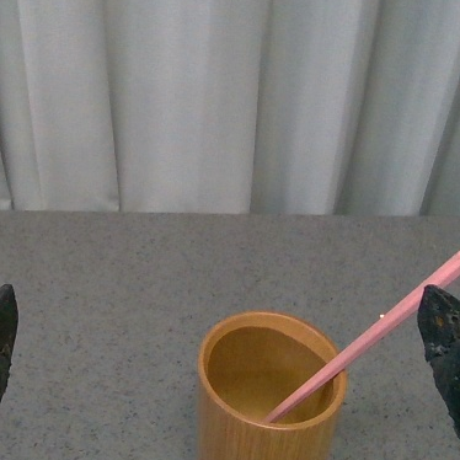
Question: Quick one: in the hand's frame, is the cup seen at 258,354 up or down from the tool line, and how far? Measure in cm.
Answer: Move the gripper 18.4 centimetres down.

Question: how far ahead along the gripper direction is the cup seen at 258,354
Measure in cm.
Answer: Approx. 14.6 centimetres.

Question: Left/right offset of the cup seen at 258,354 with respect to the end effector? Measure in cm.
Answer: About 5.1 centimetres right, I think.

